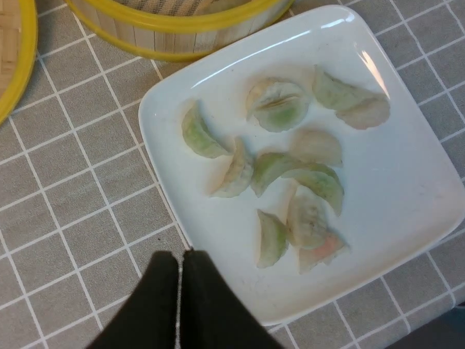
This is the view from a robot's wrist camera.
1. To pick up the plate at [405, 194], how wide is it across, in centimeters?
23.7
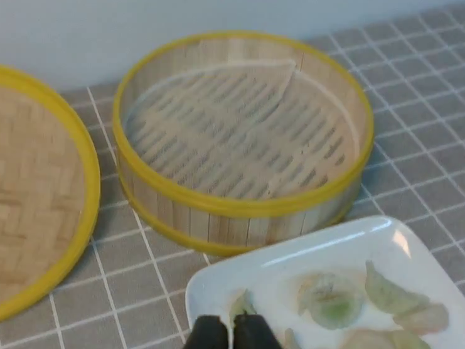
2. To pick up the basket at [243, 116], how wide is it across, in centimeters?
24.9
